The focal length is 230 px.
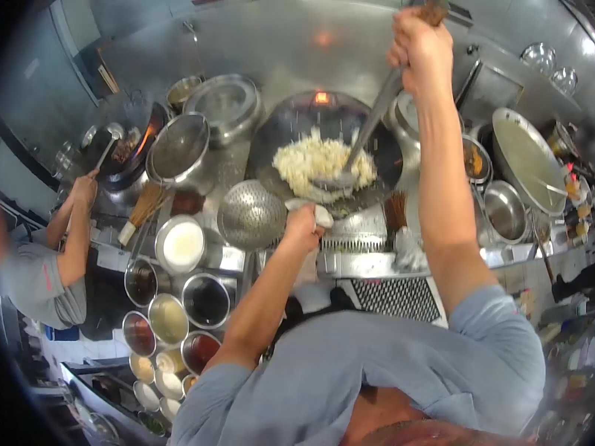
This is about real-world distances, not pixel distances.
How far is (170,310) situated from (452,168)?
0.830 meters

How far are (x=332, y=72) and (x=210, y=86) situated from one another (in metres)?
0.590

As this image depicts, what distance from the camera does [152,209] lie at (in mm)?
764

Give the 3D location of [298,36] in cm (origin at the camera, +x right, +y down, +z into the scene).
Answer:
(-2.8, -84.5, 78.7)

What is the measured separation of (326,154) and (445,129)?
0.472m

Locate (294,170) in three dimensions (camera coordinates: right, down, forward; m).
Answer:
(-0.010, -0.150, 0.650)

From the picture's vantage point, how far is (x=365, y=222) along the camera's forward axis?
2.611 ft

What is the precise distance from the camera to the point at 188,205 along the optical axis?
75.9 cm

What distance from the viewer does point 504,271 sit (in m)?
1.336

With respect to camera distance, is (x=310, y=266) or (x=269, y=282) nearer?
(x=269, y=282)

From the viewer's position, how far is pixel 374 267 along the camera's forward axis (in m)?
0.675

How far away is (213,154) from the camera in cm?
84.3

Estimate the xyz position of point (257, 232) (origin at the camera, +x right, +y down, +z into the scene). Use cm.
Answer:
(-13.4, 3.2, 76.3)

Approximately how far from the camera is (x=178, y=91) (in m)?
0.876

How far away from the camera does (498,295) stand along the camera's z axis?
0.566ft

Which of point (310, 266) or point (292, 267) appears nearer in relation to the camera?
point (292, 267)

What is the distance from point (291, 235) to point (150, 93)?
96.7 centimetres

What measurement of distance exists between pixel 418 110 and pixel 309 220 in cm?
27.7

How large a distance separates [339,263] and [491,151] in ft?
2.748

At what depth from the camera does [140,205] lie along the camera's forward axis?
75.1 cm
